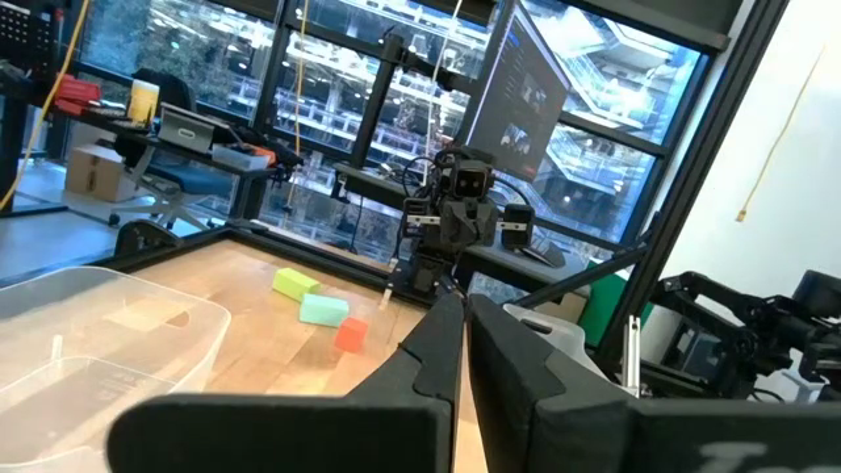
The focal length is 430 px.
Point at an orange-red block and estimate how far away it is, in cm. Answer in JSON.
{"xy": [355, 327], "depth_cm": 54.7}
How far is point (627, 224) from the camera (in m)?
3.53
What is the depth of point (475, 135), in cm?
103.1
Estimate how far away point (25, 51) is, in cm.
185.9
